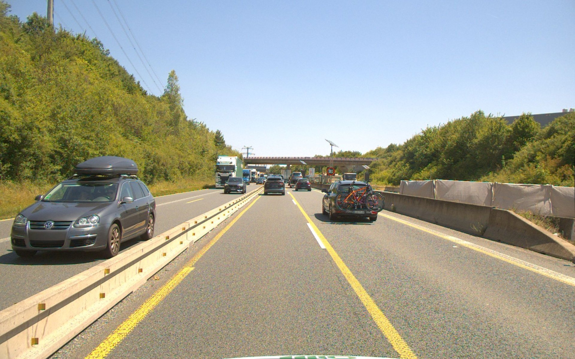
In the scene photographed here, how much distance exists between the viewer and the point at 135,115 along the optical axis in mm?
48708

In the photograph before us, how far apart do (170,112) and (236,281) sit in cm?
7605

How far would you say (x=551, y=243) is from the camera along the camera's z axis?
1052cm

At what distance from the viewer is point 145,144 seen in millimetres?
50850

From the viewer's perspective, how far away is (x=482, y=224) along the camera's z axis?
13.8m

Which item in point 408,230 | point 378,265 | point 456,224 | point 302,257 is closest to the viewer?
point 378,265

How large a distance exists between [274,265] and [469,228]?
8444mm

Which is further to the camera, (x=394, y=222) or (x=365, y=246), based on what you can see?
(x=394, y=222)

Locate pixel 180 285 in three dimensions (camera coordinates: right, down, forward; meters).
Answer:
(-1.58, 1.46, 6.81)

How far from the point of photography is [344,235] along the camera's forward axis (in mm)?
12989

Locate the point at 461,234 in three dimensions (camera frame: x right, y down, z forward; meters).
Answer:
(4.75, 1.56, 13.57)

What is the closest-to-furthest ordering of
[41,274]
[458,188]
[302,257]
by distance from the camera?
[41,274], [302,257], [458,188]

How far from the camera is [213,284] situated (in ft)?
22.5

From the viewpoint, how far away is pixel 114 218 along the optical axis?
9503 millimetres

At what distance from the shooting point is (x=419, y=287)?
22.5 feet

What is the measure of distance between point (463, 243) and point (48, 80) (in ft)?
109

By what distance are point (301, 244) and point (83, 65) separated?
4821cm

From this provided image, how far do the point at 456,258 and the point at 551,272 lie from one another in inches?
67.3

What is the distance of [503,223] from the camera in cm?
1288

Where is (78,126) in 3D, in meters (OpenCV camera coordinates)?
(-13.99, -3.14, 31.68)

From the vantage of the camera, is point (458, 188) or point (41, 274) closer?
point (41, 274)

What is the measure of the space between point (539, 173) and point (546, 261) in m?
47.8

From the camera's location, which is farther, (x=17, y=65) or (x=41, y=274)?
(x=17, y=65)
